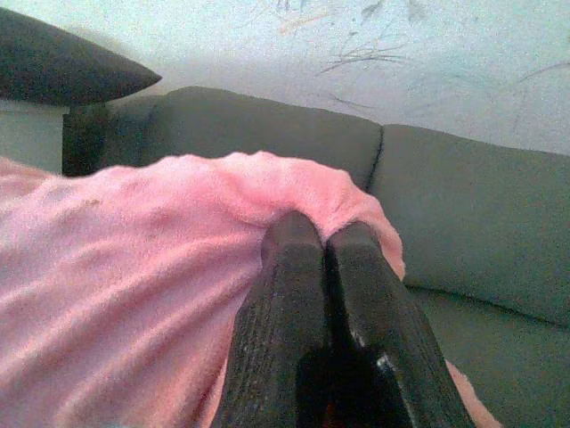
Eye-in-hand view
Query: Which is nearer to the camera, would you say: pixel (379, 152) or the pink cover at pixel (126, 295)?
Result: the pink cover at pixel (126, 295)
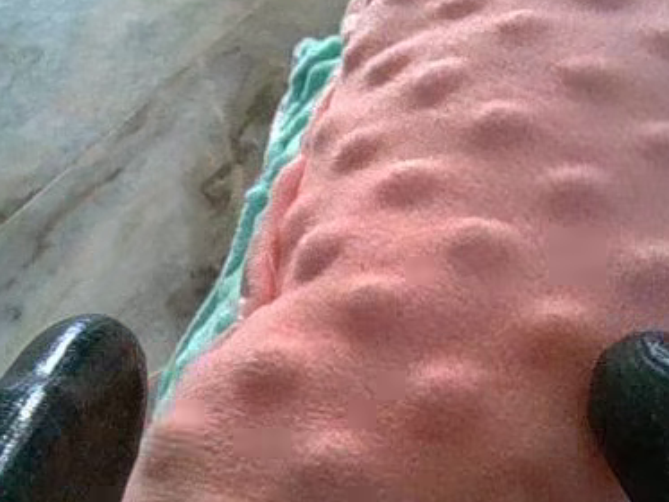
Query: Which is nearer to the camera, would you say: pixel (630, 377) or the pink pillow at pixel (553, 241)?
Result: pixel (630, 377)
